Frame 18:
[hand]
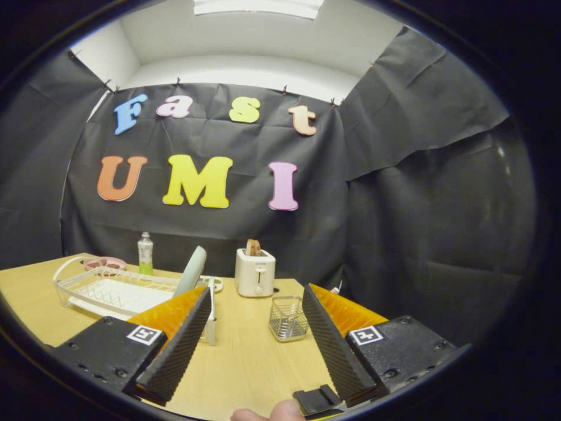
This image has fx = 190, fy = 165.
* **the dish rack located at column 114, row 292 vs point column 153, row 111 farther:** point column 153, row 111
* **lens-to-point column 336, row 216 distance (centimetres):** 106.3
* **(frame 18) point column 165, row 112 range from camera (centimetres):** 83.8
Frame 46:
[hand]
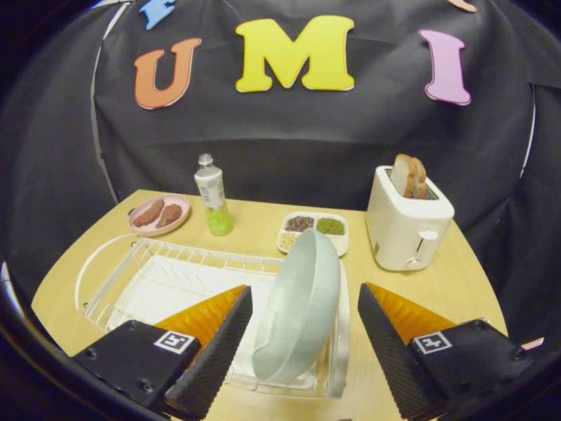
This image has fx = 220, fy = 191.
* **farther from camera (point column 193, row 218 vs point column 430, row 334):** point column 193, row 218
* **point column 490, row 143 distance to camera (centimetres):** 44.0
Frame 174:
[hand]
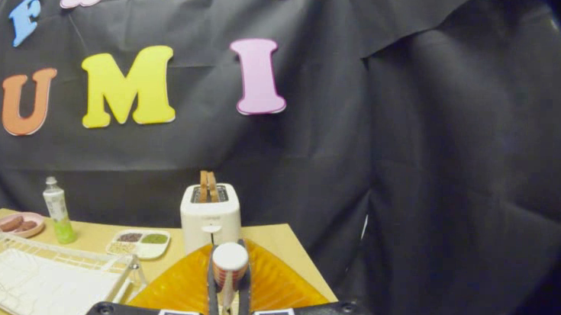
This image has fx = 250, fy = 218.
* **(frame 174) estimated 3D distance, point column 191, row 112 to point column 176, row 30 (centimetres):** 35.8
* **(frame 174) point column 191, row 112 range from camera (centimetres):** 74.6
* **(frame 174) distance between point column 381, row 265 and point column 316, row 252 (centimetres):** 28.2
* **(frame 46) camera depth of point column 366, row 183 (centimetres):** 64.8
